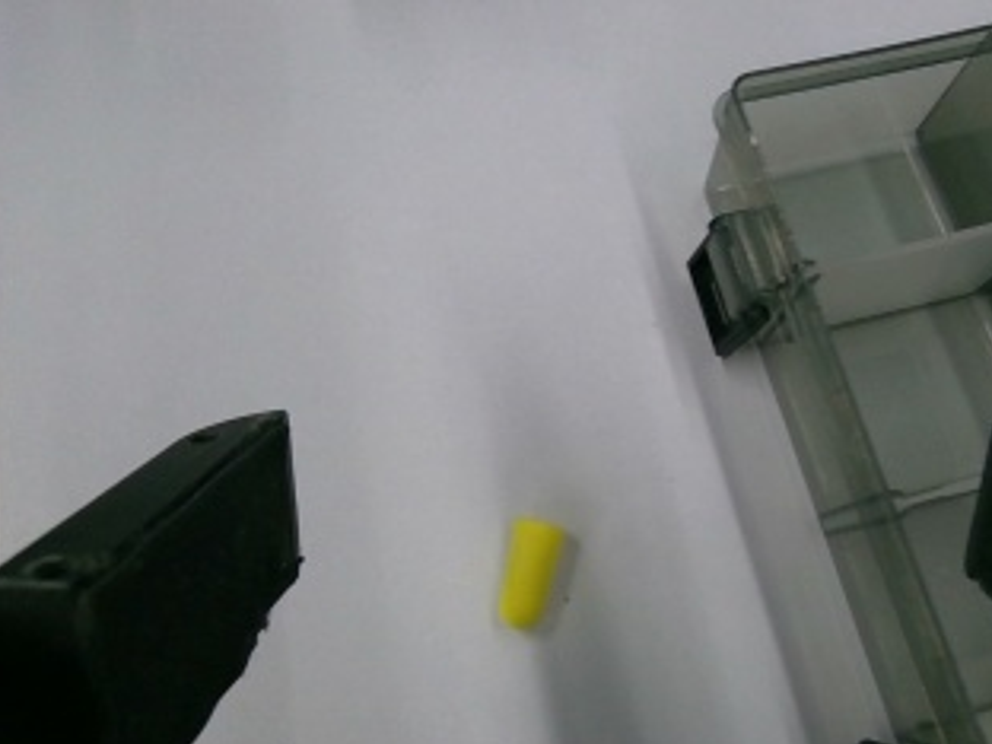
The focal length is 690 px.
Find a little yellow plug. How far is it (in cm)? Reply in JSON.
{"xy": [535, 535], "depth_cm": 15.6}
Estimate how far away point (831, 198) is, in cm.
19.1
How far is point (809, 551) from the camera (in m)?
0.17
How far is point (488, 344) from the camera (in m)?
0.18
